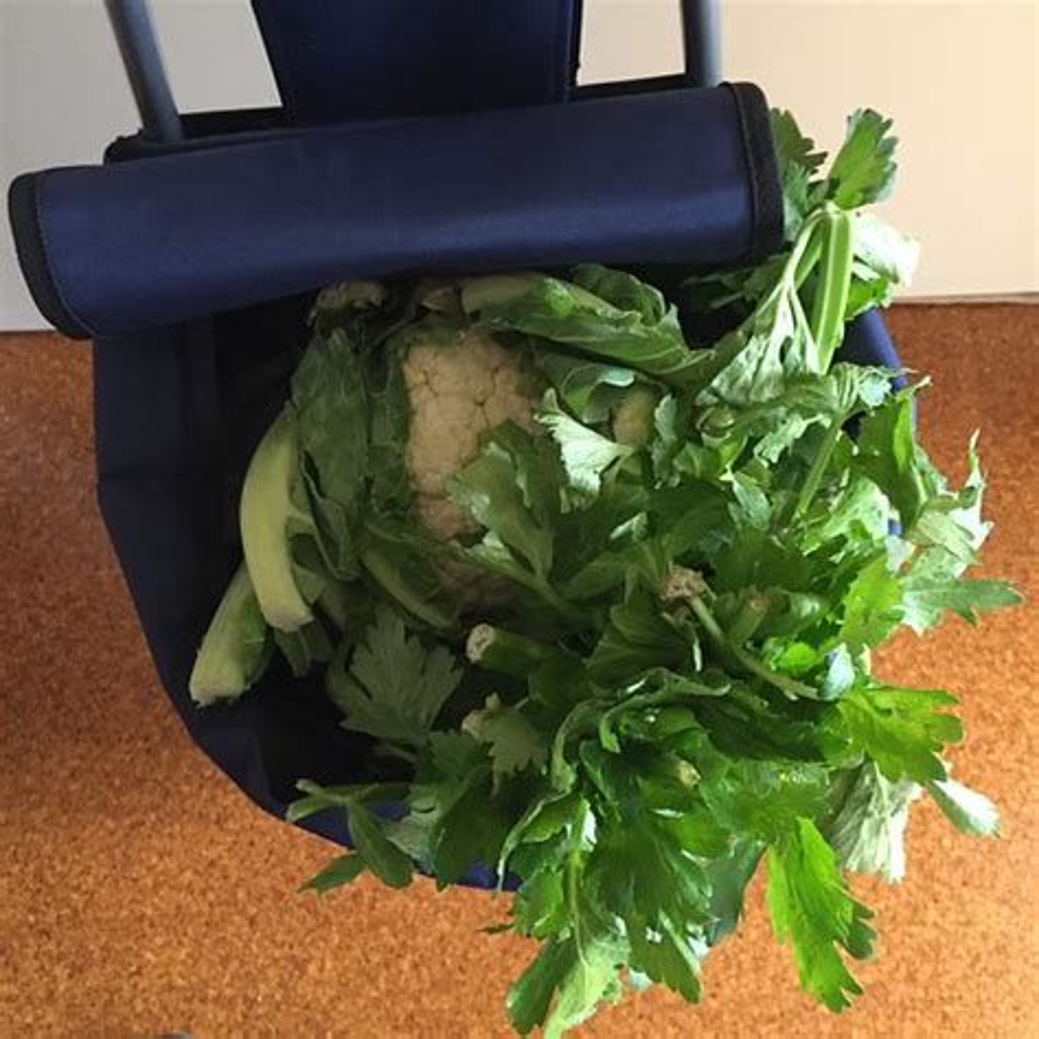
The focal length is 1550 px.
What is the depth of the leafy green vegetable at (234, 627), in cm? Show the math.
Edges: (249, 577), (192, 699)
Real span: about 7.1 cm
Span in the image = sqrt((249 - 192)^2 + (699 - 577)^2) = 135 px
Distance from the camera = focal length * real span / span in the image = 1550 * 7.1 / 135 = 81.5 cm
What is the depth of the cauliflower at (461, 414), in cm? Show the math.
Edges: (462, 332), (466, 533)
Real span: about 10.9 cm
Span in the image = sqrt((466 - 462)^2 + (533 - 332)^2) = 201 px
Distance from the camera = focal length * real span / span in the image = 1550 * 10.9 / 201 = 84.1 cm
